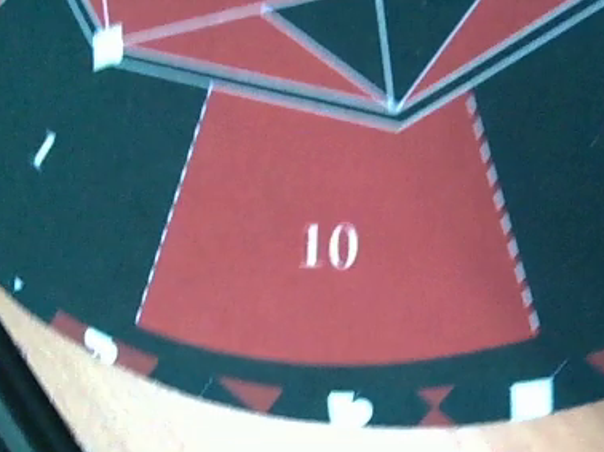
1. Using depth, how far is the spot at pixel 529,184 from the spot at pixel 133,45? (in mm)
approximately 148 mm
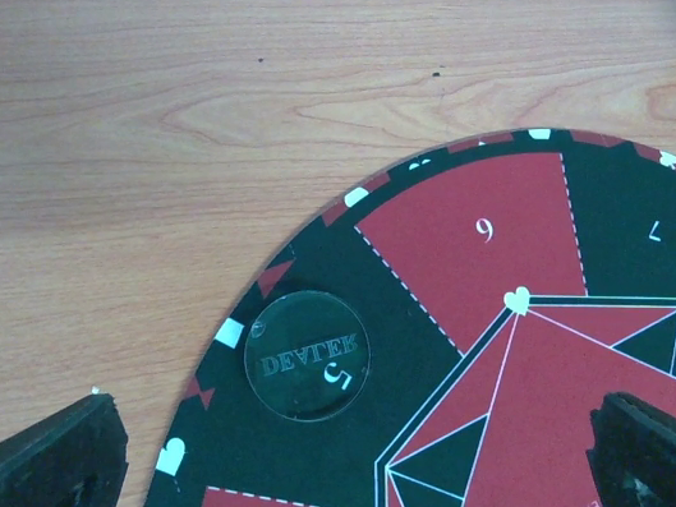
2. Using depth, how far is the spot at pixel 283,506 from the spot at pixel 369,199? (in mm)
approximately 153 mm
